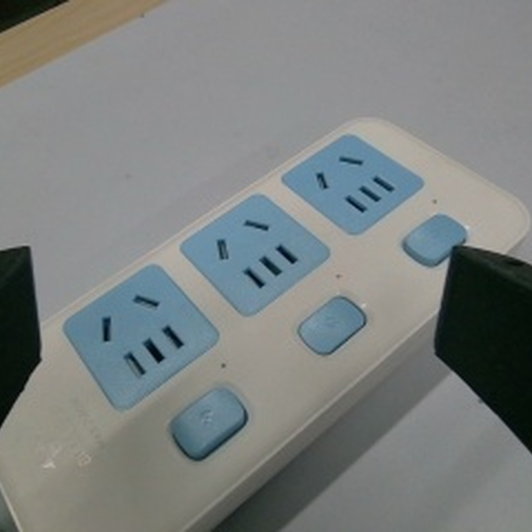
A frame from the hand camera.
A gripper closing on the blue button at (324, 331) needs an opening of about 10 mm.
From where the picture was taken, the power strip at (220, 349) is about 129 mm away.
